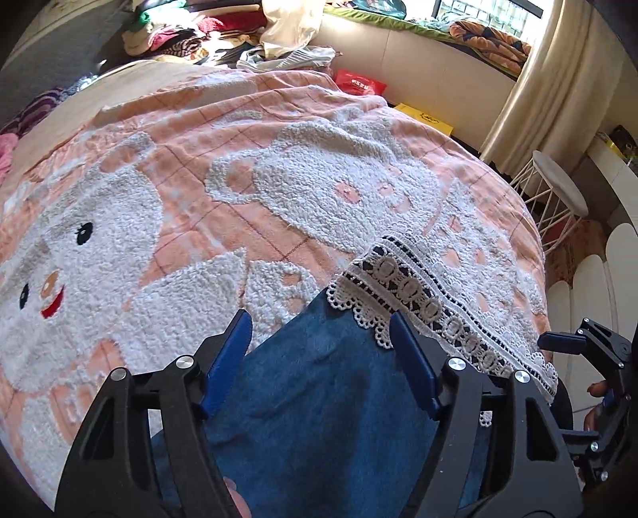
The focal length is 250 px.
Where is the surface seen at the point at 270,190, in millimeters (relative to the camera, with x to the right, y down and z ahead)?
(-41, -55, 204)

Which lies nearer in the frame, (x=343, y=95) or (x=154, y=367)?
(x=154, y=367)

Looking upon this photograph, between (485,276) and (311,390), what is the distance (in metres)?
0.174

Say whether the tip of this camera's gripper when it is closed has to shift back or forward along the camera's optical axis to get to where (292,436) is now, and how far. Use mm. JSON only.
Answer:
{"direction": "back", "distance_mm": 34}

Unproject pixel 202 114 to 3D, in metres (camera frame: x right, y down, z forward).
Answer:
(-0.156, -0.188, 0.265)

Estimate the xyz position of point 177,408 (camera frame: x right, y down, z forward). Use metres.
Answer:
(-0.040, 0.044, 0.052)

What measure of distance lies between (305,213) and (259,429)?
0.152 meters

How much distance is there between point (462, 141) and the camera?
1164mm

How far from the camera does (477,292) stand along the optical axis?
16.9 cm

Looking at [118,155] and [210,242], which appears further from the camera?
[118,155]

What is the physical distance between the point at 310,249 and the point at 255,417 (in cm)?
11.5

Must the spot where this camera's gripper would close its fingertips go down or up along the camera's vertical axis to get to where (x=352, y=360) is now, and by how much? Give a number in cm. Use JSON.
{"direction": "down", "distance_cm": 2.1}

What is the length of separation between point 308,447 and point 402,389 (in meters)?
0.060

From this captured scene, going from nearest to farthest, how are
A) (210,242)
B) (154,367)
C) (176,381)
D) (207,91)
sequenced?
(176,381) < (154,367) < (210,242) < (207,91)

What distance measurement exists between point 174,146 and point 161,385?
10.46 inches

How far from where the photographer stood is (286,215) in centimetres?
18.8

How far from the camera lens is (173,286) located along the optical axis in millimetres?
151

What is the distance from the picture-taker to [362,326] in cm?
13.1

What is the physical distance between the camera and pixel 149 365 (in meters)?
0.118

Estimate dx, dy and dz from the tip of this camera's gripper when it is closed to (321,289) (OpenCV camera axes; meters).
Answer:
(0.002, -0.012, 0.028)

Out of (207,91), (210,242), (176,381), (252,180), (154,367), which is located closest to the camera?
(176,381)

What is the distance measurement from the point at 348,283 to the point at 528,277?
8.46 inches

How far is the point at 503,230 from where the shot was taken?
0.748 ft

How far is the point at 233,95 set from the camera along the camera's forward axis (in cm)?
31.1

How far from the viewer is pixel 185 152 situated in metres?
0.227

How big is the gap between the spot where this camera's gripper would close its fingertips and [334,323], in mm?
10

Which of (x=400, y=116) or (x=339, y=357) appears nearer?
(x=339, y=357)
